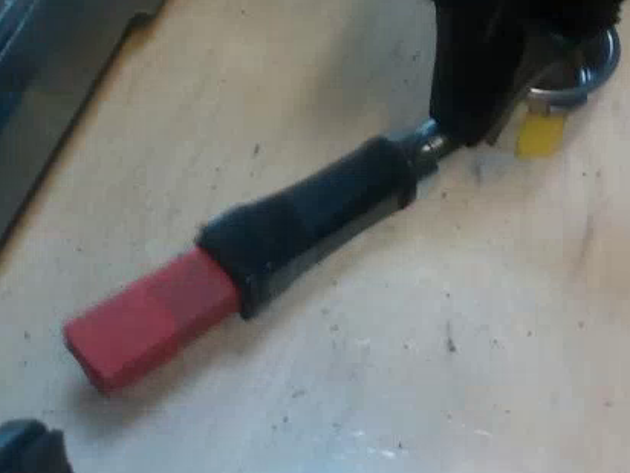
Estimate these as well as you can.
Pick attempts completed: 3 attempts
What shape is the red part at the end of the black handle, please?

It is a rectangular block shape.

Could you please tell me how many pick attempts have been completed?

3 attempts

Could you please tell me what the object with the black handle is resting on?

It is resting on a light-coloured, wood-like surface.

Could you estimate how far the spot at pixel 250,283 is from the camera? Roughly is fine.

Roughly 273 mm.

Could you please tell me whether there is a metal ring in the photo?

Yes, there is a metal ring near the upper right corner.

Camera-to-spot @ 311,218 range? Roughly is fine.

That's 287 mm.

